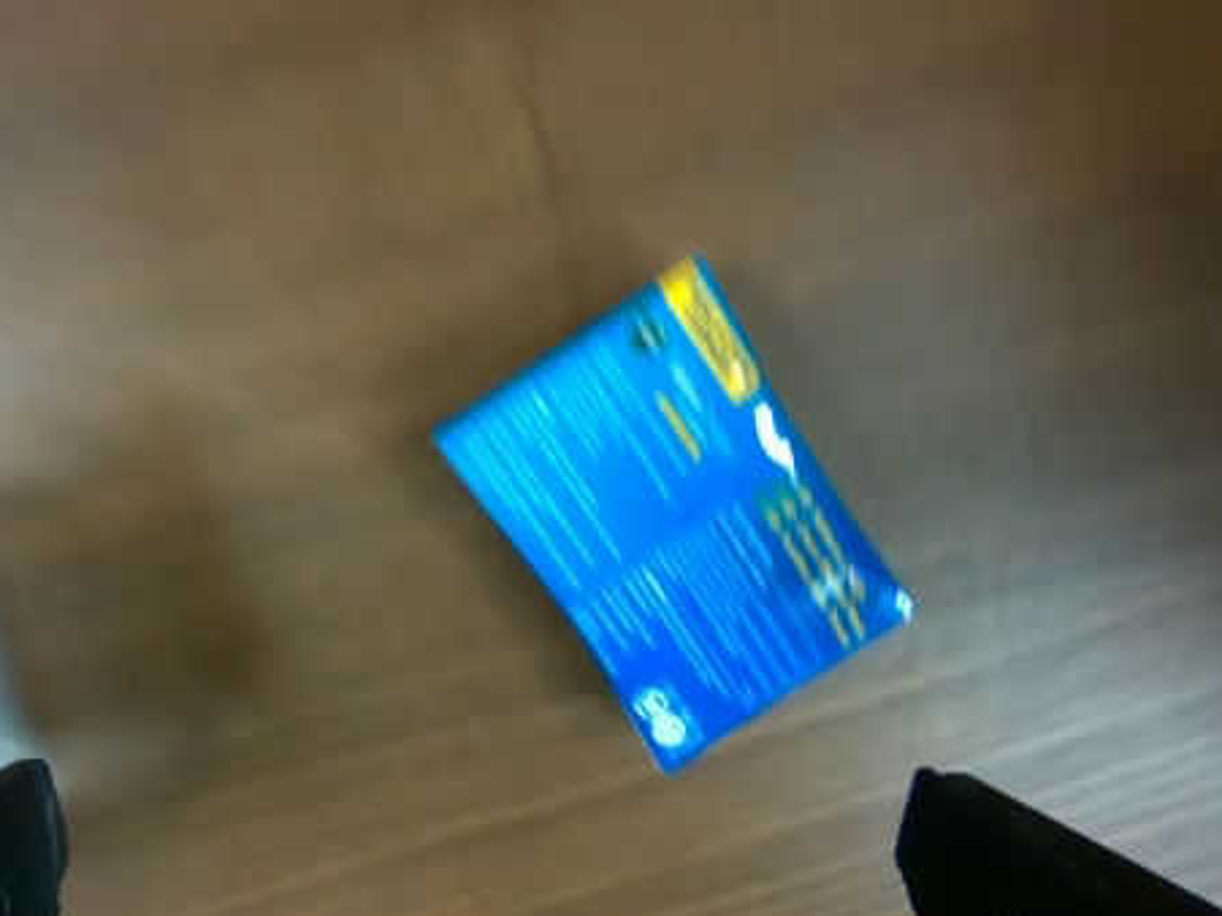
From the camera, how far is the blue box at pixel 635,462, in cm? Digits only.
22.6
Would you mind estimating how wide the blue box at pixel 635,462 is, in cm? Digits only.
7.5
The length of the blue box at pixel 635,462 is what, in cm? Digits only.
11.1
